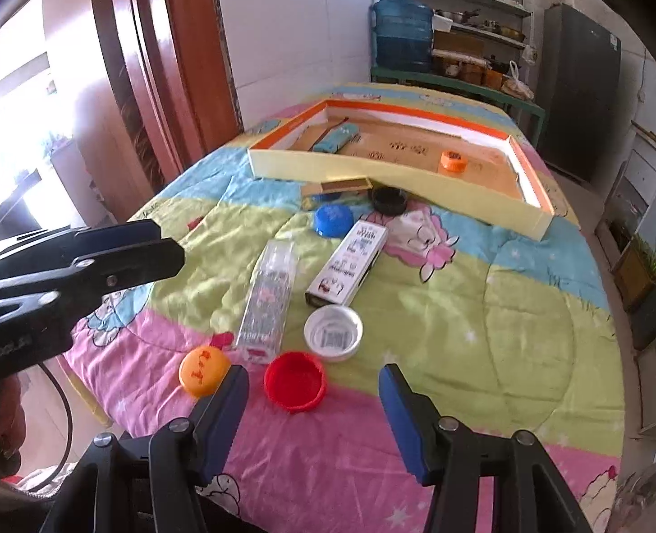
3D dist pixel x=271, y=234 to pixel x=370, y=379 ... 14 cm
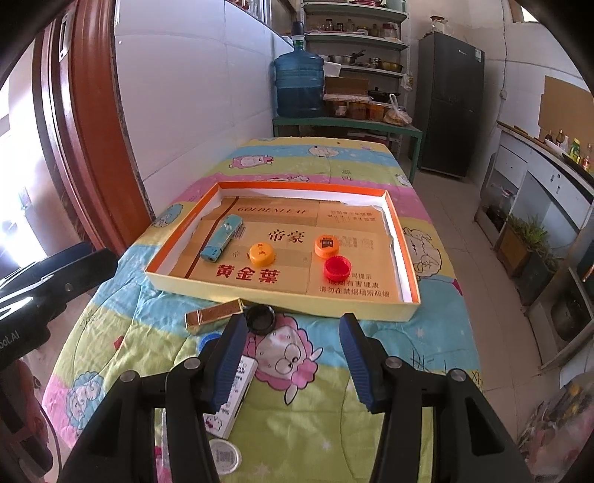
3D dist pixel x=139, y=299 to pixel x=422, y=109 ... 237 cm
